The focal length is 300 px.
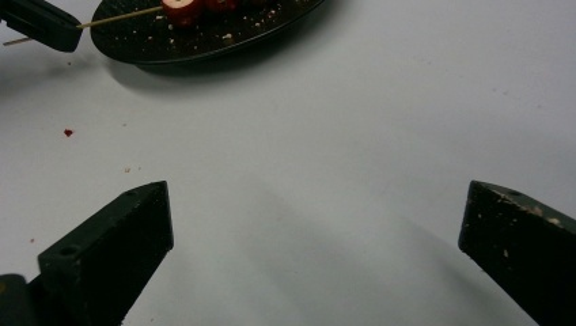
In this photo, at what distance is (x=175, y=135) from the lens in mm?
173

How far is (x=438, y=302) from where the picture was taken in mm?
100

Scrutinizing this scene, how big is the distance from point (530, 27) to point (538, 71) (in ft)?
0.123

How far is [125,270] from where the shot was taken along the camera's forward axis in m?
0.066

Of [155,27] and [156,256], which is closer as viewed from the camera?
[156,256]

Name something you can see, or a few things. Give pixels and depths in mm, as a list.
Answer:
- white board (68,132): 195 mm

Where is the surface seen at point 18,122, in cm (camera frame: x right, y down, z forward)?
(-19.5, -2.9, 21.3)

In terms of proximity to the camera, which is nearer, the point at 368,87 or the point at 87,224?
the point at 87,224

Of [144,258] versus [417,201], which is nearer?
[144,258]

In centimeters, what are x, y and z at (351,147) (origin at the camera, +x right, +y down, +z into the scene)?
(3.1, -0.7, 14.4)

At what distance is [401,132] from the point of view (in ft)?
0.471

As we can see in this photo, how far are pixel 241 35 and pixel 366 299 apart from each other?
163mm

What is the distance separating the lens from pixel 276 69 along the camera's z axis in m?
0.191

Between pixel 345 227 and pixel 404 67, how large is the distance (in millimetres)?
104

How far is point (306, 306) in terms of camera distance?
0.108m

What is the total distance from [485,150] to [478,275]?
56 mm

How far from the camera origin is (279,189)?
13.9 centimetres

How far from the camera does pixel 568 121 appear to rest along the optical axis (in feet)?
0.424
